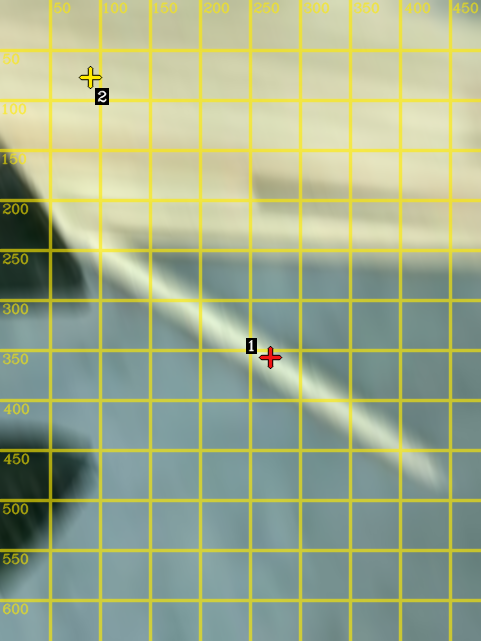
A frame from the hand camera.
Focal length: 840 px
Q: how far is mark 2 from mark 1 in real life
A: Approximately 3.1 inches
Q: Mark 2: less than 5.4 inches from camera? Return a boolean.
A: False
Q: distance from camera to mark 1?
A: Approximately 8.3 inches
